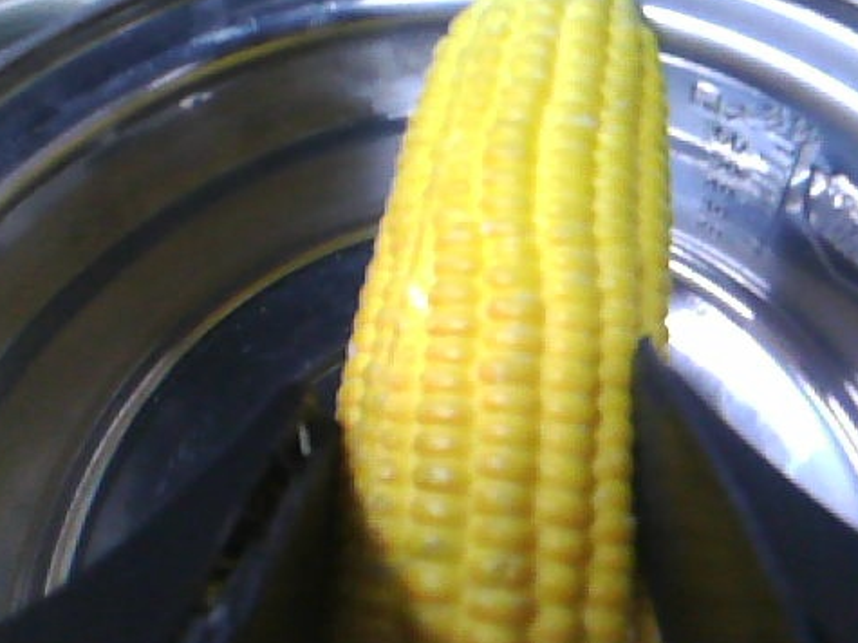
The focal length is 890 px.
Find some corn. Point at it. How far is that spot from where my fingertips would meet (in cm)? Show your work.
Where the fingertips would meet: at (485, 445), depth ≈ 11.7 cm
Corn: at (517, 284), depth ≈ 10.2 cm
Ahead = object depth − fingertip depth = 10.2 − 11.7 = -1.5 cm
Right of the fingertips ≈ 0.3 cm
Down from the fingertips ≈ -2.2 cm
Distance = √(ahead² + right² + down²) = √((-1.5)² + 0.3² + (-2.2)²) = 2.7 cm
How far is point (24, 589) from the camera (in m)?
0.172
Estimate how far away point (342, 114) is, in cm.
20.7
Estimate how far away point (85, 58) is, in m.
0.183
